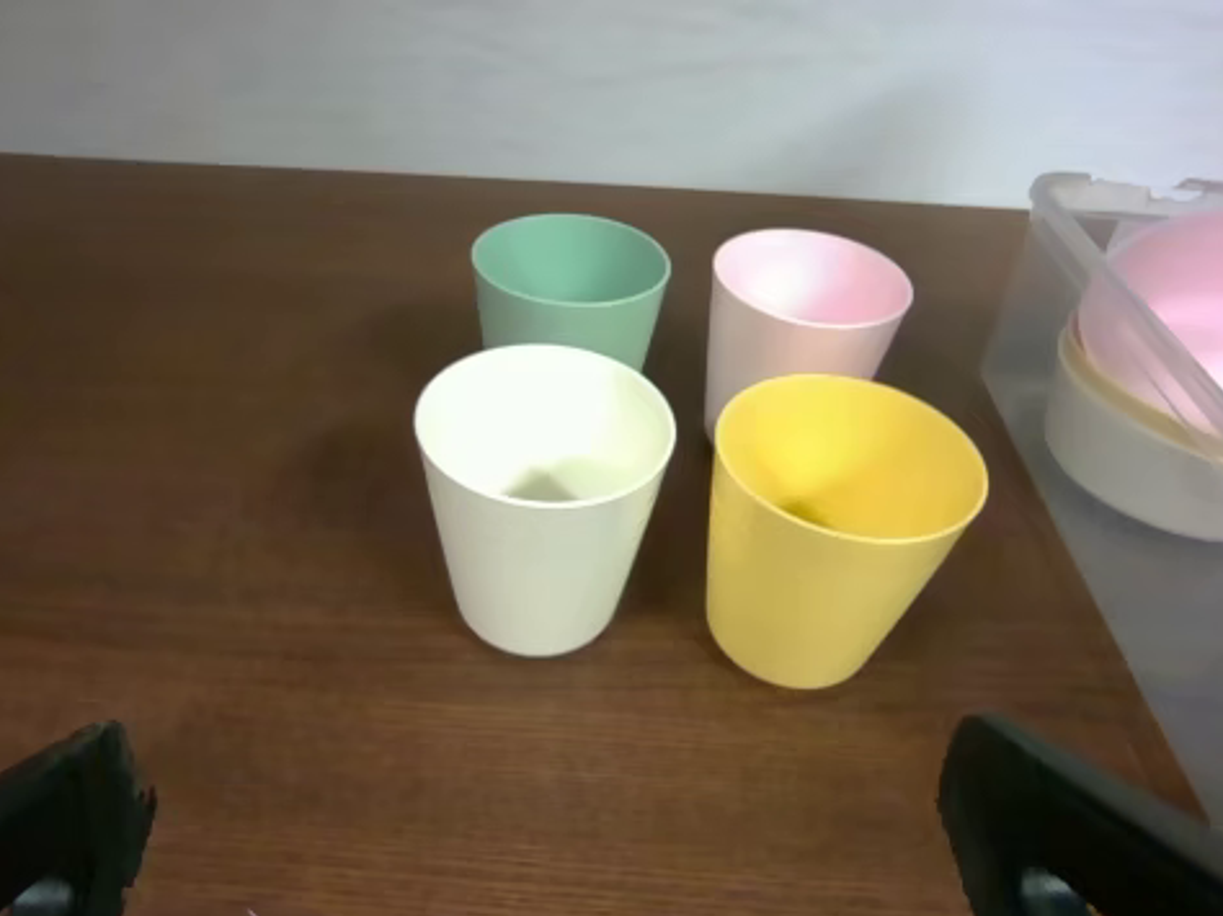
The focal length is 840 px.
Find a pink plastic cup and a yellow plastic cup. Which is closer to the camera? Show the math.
Pink plastic cup: at (811, 292), depth ≈ 36.0 cm
Yellow plastic cup: at (850, 473), depth ≈ 28.7 cm
Comparison: 28.7 < 36.0
Closer to the camera: yellow plastic cup
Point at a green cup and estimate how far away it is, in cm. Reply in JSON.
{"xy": [568, 269], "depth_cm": 36.6}
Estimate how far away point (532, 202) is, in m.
0.570
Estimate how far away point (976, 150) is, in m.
0.568
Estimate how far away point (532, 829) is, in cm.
24.3
